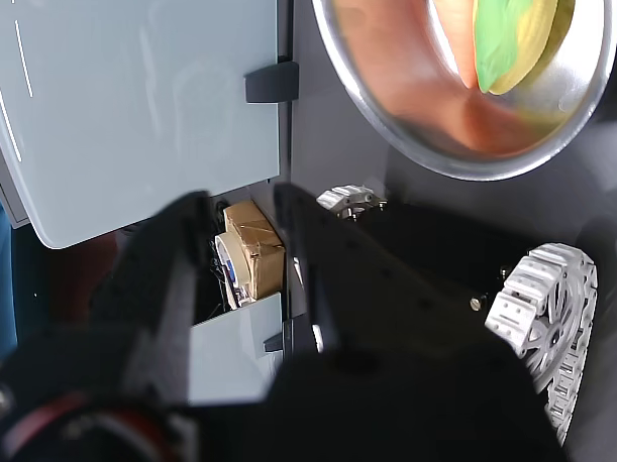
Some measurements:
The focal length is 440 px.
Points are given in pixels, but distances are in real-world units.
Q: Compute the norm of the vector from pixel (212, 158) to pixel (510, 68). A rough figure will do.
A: Roughly 0.42 m
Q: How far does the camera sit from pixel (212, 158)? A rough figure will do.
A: Roughly 0.56 m
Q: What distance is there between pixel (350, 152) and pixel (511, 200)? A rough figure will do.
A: Roughly 0.21 m
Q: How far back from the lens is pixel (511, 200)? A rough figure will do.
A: Roughly 0.31 m
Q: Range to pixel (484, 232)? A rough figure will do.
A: Roughly 0.34 m
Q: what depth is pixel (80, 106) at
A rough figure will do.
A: Roughly 0.43 m
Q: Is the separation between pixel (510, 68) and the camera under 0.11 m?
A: No
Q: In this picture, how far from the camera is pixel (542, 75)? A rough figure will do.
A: Roughly 0.23 m
